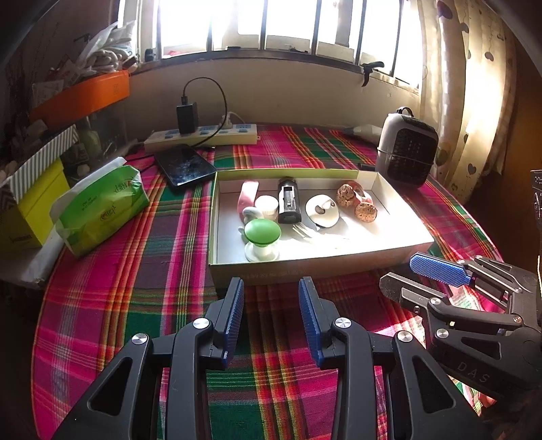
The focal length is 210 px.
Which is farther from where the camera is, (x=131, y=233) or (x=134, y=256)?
(x=131, y=233)

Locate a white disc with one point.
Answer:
[322, 212]

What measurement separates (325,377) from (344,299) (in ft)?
0.246

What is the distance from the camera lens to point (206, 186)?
287 mm

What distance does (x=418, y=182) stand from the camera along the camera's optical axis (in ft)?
1.021

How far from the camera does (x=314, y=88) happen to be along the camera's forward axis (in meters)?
0.473

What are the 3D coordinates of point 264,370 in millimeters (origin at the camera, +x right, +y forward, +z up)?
(-4, 130, -105)

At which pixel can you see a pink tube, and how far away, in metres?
(248,195), 0.237 metres

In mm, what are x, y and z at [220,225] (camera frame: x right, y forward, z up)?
(-56, 230, 5)

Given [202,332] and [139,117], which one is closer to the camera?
[202,332]

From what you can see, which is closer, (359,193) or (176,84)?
(359,193)

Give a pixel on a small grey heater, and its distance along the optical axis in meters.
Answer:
(407, 149), 0.279 meters

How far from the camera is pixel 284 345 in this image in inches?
5.73

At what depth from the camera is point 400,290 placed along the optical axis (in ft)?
0.382

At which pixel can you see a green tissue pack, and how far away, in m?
(102, 206), 0.194 m

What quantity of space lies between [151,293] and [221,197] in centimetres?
15.0

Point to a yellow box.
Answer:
[30,210]

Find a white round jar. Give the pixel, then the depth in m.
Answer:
[267,205], 0.231 m

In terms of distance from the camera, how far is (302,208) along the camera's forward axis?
0.856 feet

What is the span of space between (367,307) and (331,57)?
615mm

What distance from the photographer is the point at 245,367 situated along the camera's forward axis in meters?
0.131

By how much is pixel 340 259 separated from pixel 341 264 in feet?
0.033

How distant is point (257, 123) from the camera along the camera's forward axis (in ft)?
1.709
